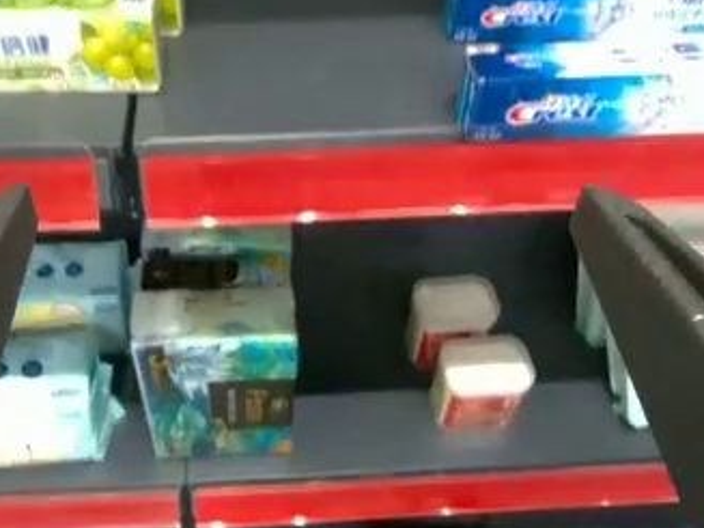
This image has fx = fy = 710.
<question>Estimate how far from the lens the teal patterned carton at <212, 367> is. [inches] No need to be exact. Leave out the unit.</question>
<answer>22</answer>
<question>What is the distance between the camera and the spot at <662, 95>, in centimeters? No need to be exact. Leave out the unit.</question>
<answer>40</answer>
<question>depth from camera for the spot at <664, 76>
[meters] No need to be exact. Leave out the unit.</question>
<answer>0.39</answer>
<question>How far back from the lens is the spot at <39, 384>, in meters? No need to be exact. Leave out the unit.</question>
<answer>0.60</answer>
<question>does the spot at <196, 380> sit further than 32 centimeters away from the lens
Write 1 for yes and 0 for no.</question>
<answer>1</answer>
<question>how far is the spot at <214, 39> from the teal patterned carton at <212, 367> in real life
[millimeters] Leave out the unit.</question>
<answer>259</answer>
